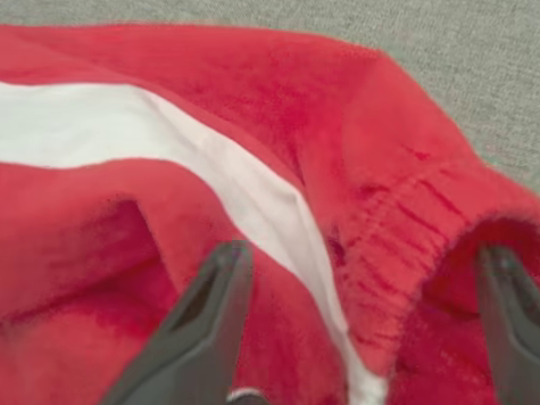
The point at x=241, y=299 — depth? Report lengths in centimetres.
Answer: 9.5
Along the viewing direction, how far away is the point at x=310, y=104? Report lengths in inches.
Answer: 5.0
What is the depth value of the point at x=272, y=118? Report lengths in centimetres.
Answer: 13.1
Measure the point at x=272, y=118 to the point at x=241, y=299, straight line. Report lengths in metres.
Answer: 0.052
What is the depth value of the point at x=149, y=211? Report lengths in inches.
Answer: 4.0
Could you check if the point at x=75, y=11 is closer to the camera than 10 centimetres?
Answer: no
